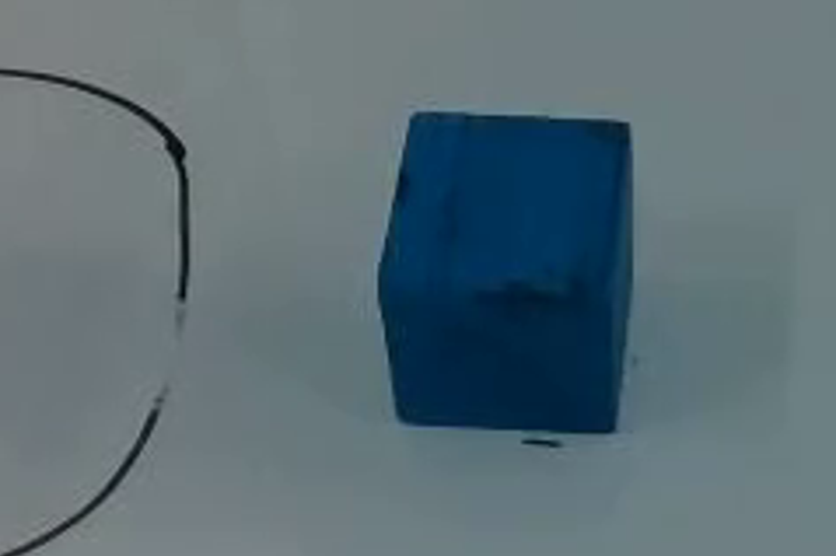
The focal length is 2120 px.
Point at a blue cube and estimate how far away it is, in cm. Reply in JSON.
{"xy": [505, 278], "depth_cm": 44.1}
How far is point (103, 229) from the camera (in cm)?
52.3
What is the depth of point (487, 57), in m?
0.559
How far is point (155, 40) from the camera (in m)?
0.568
